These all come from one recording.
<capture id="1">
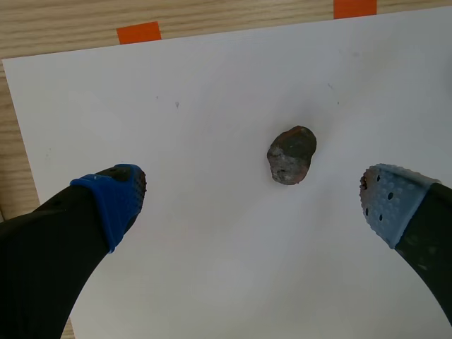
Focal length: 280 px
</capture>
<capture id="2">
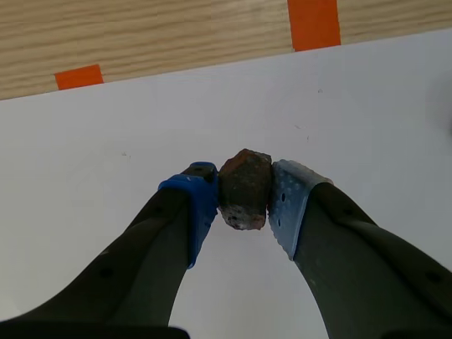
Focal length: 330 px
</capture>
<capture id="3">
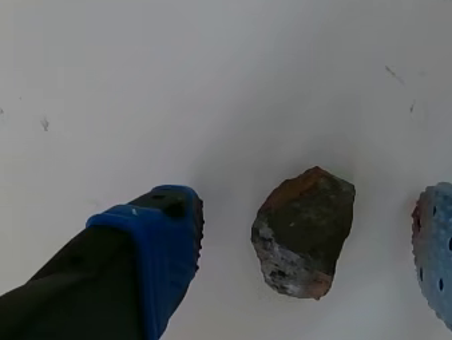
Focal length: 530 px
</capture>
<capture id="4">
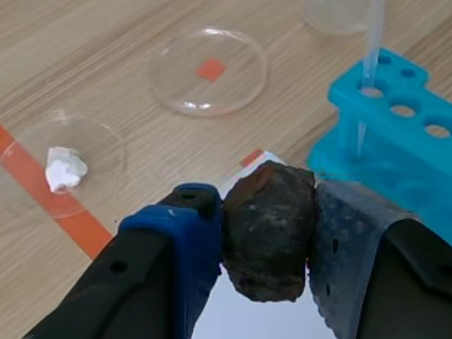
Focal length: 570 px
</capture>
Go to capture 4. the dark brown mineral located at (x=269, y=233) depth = 139 mm
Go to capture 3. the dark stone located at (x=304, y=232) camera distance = 104 mm
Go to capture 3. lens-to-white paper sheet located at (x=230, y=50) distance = 113 mm
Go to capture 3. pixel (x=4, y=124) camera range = 121 mm
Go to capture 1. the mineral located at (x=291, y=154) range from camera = 126 mm
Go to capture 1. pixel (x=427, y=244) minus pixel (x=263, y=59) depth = -52 mm
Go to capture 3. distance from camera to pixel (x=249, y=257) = 123 mm
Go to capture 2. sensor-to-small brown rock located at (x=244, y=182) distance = 137 mm
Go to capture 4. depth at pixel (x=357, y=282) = 120 mm
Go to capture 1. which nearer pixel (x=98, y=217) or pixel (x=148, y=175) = Pixel (x=98, y=217)
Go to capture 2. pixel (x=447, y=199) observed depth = 145 mm
